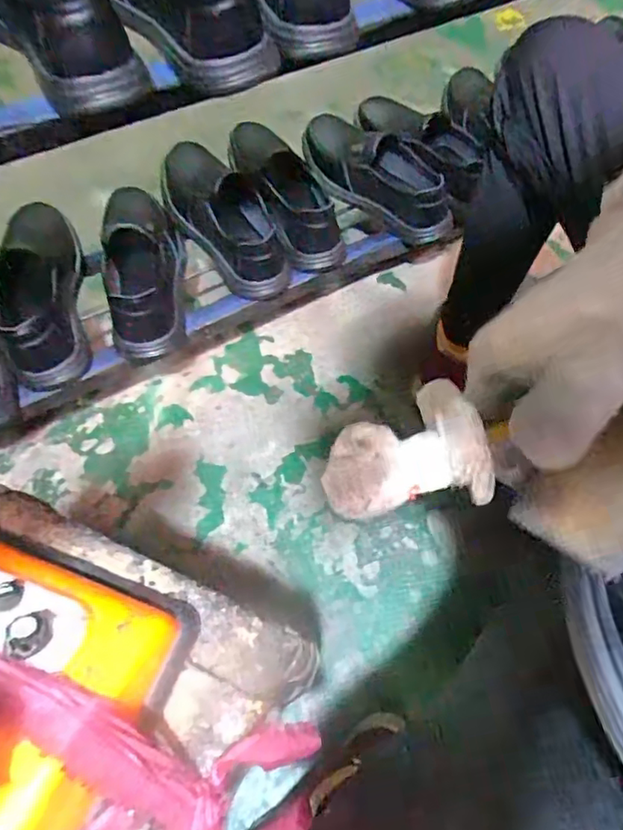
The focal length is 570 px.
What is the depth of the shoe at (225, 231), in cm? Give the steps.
Edge pixels: (170, 149), (283, 290)
Real size parallel to the image plane ≈ 25.0 cm
Size in pixels = √((283 − 170)² + (290 − 149)²) = 181 px
Distance from the camera = focal length × real size / size in pixels = 570 × 25.0 / 181 = 78.7 cm
